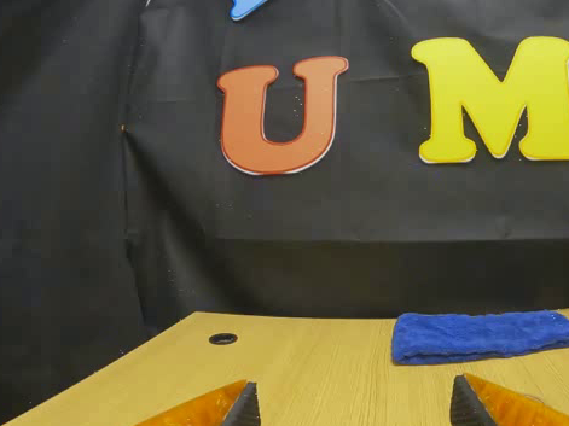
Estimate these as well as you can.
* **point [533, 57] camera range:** 58.4 centimeters
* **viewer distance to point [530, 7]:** 58.2 centimeters
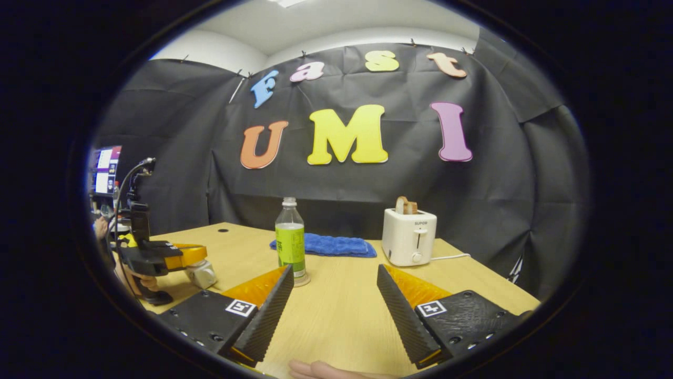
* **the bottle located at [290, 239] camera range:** 32.8 centimeters
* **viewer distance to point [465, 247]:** 52.4 centimeters
